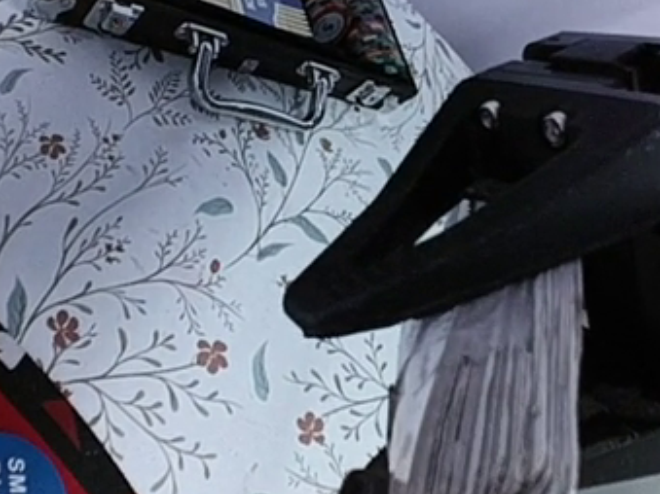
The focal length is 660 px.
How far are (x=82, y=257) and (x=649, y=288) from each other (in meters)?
0.232

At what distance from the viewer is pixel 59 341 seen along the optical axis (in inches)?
10.16

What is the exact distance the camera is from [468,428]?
0.092 meters

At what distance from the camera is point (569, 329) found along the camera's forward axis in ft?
0.340

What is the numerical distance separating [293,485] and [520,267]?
0.741 feet

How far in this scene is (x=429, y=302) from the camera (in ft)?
0.378

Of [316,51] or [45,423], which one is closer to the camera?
[45,423]

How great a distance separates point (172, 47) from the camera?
36.9 centimetres

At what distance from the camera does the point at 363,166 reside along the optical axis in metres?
0.461

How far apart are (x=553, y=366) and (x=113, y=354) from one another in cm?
21.8

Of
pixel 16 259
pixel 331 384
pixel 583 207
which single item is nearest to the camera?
pixel 583 207

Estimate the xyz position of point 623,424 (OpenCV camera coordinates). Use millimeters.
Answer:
(63, 41, 133)

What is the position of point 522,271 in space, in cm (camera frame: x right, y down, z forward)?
(3.4, 0.5, 11.4)

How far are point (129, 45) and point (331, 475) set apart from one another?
0.254 metres

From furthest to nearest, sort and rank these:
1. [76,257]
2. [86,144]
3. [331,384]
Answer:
[331,384] → [86,144] → [76,257]

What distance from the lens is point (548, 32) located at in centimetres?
68.1

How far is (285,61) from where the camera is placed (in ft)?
1.349

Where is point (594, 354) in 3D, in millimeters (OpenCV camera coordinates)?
(64, 28, 154)

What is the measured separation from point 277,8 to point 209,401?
0.259 metres

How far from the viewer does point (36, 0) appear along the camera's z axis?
30.5cm

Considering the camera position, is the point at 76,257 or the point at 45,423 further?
the point at 76,257

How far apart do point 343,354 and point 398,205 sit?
0.780 ft

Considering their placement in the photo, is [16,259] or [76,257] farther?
[76,257]
